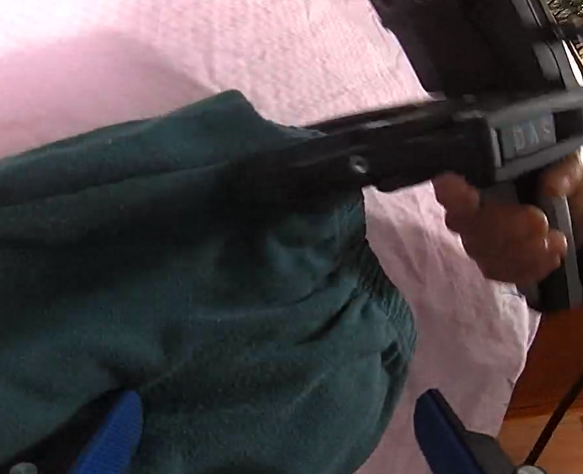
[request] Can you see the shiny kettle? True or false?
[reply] false
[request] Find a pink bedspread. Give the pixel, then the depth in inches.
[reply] (28, 13), 5.8 inches
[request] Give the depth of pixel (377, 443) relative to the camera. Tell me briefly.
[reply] I'd say 6.6 inches.
